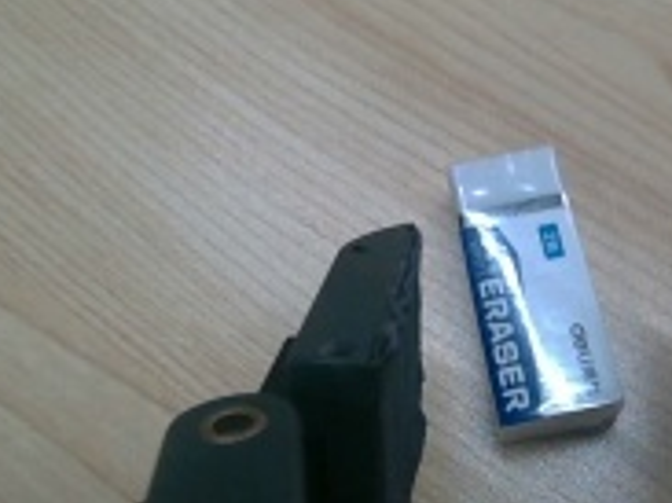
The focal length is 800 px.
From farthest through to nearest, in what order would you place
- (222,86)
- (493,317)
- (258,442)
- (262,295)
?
1. (222,86)
2. (262,295)
3. (493,317)
4. (258,442)

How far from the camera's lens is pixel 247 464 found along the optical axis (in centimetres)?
6.7

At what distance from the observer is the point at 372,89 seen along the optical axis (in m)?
0.149

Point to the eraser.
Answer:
[534,295]

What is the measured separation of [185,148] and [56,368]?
43 mm

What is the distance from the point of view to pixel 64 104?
16.2 cm

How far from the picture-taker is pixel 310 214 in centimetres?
14.1

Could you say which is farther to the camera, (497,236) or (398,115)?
(398,115)

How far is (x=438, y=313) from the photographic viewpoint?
128mm

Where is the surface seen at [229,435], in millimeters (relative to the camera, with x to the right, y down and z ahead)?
(-9, 16, 73)

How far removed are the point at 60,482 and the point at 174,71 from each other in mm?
76

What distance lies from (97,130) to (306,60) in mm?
40

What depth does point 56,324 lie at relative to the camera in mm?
142

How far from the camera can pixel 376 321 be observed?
7.9 centimetres

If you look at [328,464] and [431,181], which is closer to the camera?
[328,464]

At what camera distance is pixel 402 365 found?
0.081 meters

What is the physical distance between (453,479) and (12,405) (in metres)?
0.071

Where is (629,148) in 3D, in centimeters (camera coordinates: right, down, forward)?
(5.1, -1.8, 13.3)
